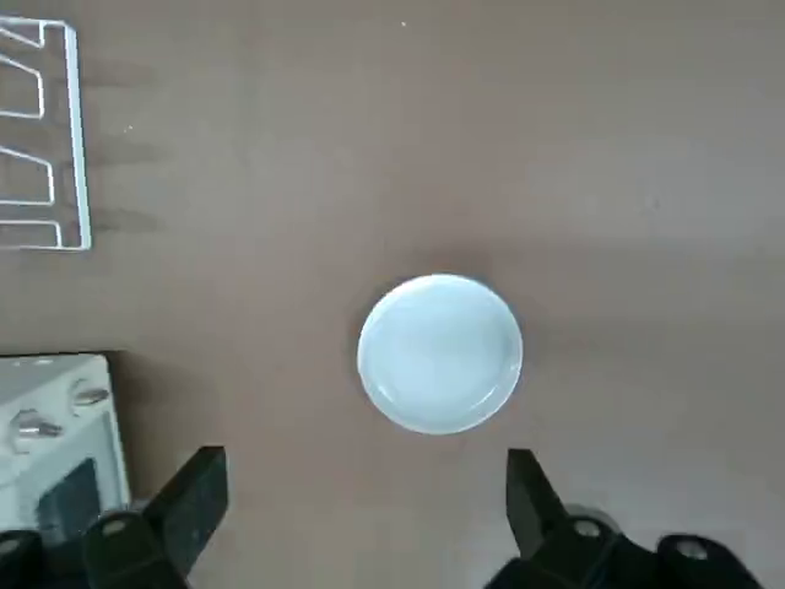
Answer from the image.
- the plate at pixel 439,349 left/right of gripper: Right.
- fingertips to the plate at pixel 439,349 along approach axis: 38.4 cm.
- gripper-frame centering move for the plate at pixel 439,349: 5.3 cm right and 5.3 cm down.
